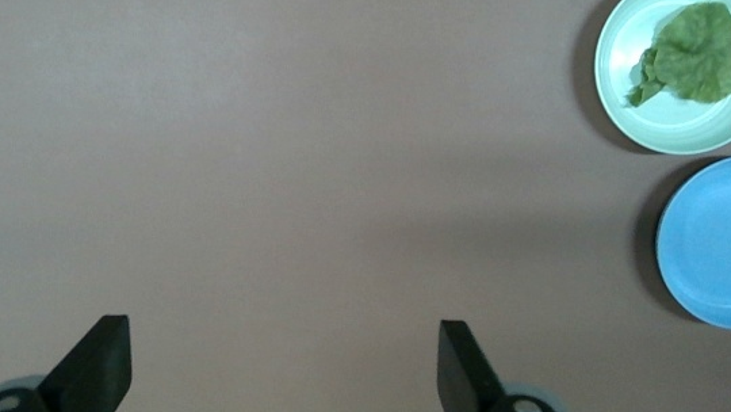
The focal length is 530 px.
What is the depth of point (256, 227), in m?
0.609
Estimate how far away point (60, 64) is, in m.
0.596
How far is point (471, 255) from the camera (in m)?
0.607
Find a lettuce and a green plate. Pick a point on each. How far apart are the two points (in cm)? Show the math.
Lettuce: at (691, 58), depth ≈ 56.6 cm
Green plate: at (673, 126), depth ≈ 58.1 cm
Offset across the image ≈ 7.4 cm
Depth offset = 58.1 - 56.6 = 1.5 cm
Distance = √(offset across the image² + depth offset²) = √(7.4² + 1.5²) = 7.6 cm
